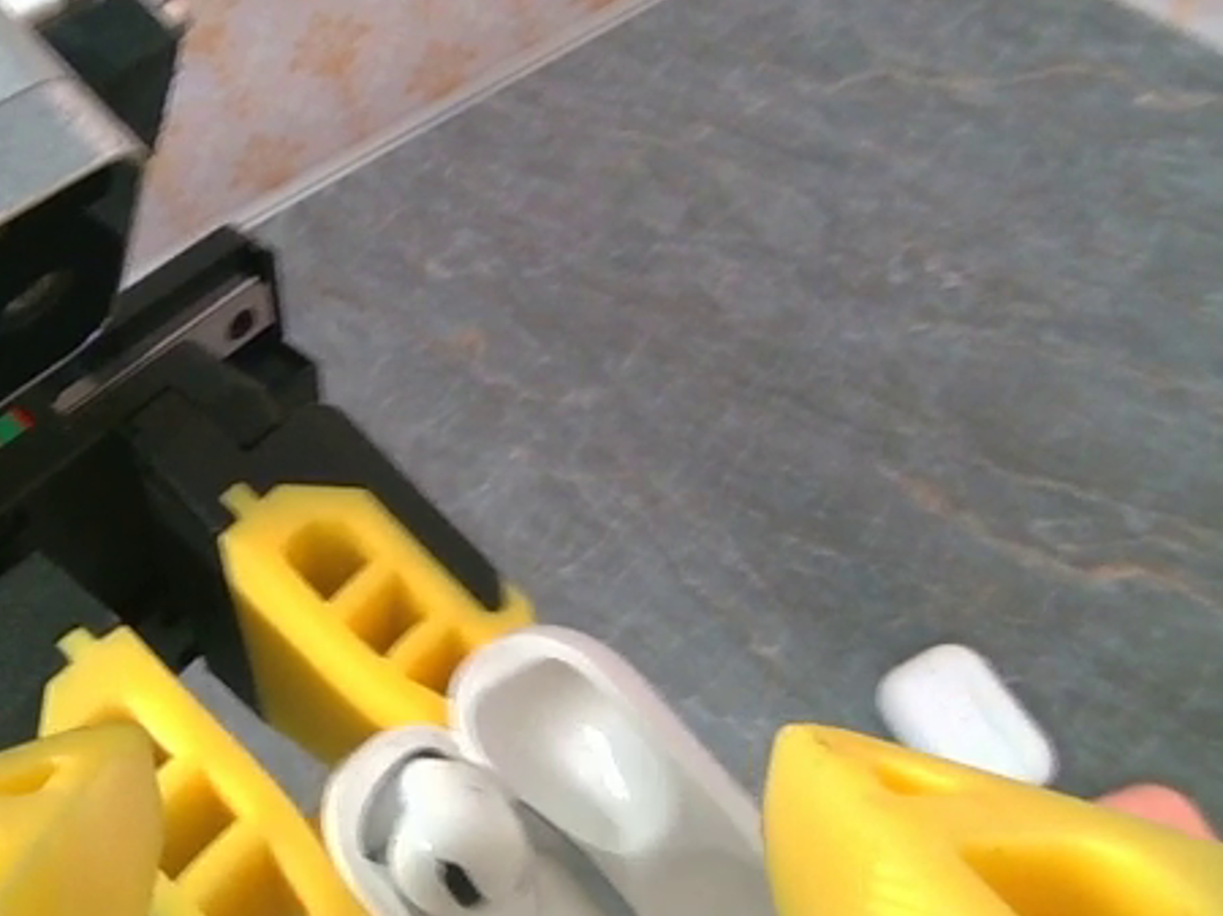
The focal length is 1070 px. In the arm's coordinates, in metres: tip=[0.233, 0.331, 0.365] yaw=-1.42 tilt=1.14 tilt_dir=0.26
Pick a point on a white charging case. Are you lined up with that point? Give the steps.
White charging case: at (572, 729)
Going straight down, the gripper lands at: (526, 861)
Gap right in the image ~ 0.005 m
Gap up in the image ~ 0.015 m
Image right, in the arm's axes = (cos(yaw), sin(yaw)) = (cos(-1.42), sin(-1.42)) = (0.150, -0.989)
Image up, in the arm's axes = (-sin(yaw), cos(yaw)) = (0.989, 0.150)
Move = gap right * image right + gap up * image up = 0.005 * (0.150, -0.989) + 0.015 * (0.989, 0.150) = (0.016, -0.003) m
New position = tip + move = (0.233, 0.331) + (0.016, -0.003) = (0.249, 0.328) m
Distance to move = sqrt(0.016**2 + (-0.003)**2) = 0.016 m
Lined up (within 0.02 m)? 0.016 < 0.02, so yes
